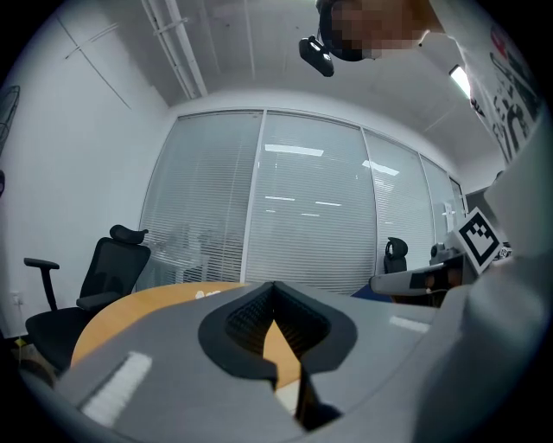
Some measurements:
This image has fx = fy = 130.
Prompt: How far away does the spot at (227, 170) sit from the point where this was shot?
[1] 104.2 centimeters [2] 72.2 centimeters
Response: 1

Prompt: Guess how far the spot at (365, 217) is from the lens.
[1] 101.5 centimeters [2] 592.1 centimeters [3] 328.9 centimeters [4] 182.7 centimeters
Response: 1

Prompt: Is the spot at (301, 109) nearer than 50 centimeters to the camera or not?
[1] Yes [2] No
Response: 2

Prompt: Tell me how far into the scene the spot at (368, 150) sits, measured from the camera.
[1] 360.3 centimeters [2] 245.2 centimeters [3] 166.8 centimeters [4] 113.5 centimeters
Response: 4

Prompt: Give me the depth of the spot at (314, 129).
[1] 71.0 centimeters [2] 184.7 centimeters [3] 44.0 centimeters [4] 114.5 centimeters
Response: 4

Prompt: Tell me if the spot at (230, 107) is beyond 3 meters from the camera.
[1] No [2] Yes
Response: 1

